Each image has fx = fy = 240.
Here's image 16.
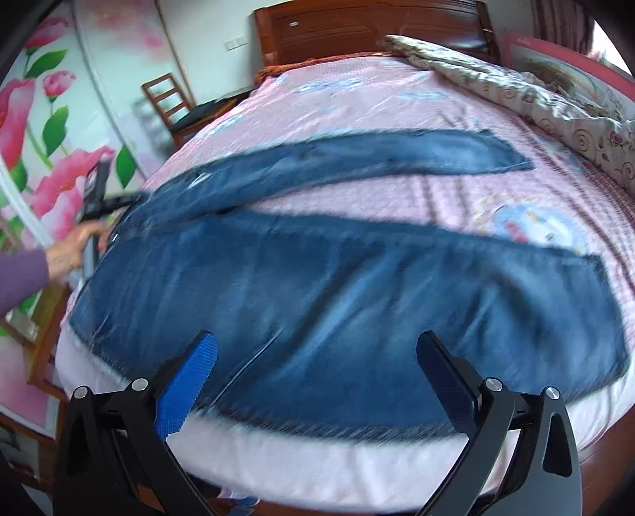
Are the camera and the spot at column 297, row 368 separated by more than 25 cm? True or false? false
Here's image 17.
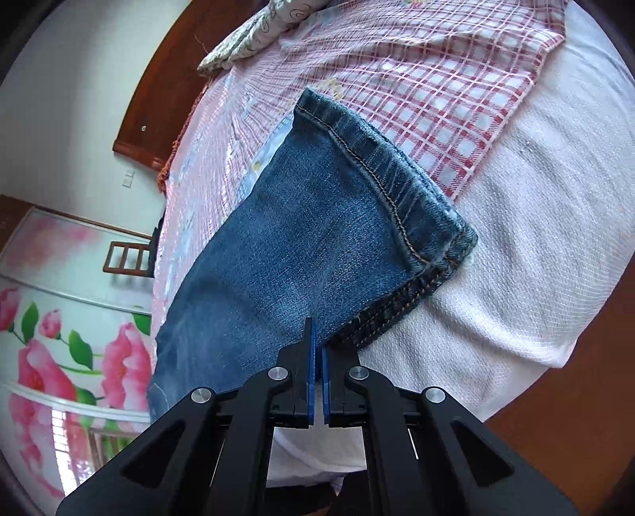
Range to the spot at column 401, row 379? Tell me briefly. Roughly 10.0 cm.
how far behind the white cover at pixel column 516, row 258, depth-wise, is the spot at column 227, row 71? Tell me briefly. by 79.7 cm
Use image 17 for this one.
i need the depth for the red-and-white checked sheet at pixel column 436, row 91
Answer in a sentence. It's 10.1 cm away.
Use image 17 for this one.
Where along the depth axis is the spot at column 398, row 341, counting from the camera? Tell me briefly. Roughly 10.4 cm from the viewpoint.
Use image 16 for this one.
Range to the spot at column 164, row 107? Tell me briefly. 115.1 cm.
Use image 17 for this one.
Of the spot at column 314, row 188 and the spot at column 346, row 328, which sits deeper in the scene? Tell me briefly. The spot at column 314, row 188, I'd say.
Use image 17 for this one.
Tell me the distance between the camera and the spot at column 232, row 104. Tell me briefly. Somewhere near 55.0 cm.
